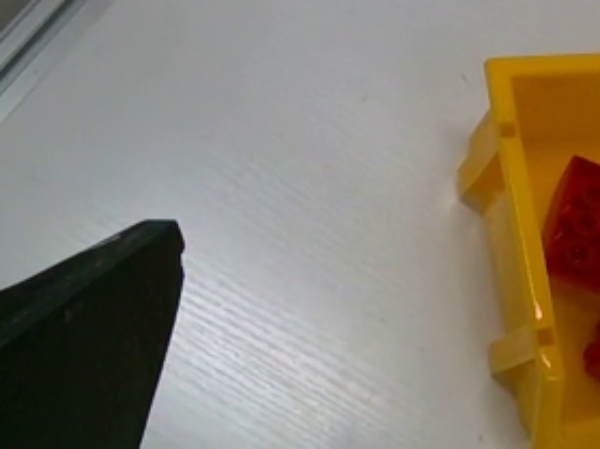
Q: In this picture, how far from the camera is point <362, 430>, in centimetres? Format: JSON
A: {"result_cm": 39.1}
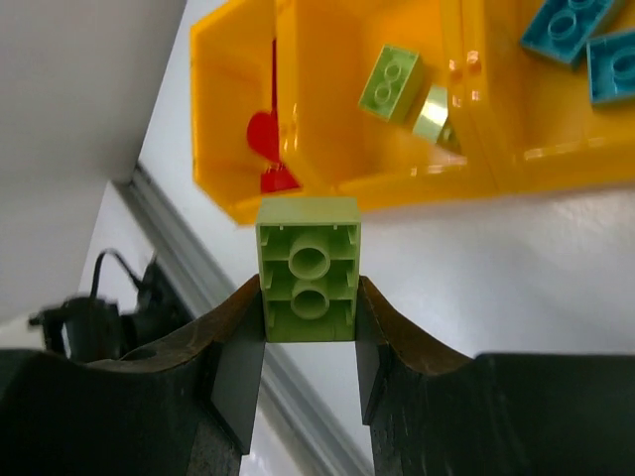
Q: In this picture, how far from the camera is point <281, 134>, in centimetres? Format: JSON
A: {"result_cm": 26.8}
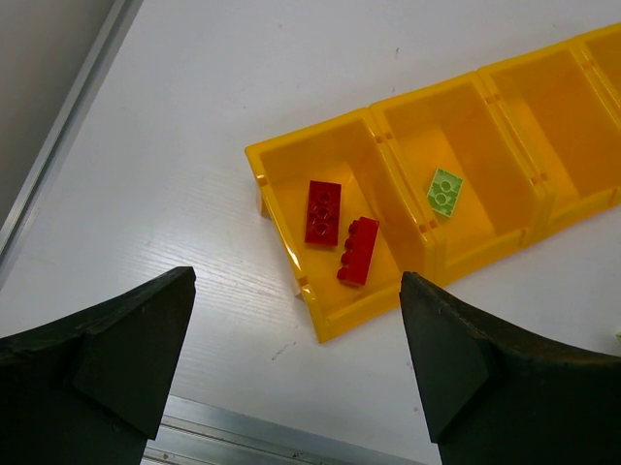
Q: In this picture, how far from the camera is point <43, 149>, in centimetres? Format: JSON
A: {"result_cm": 39.0}
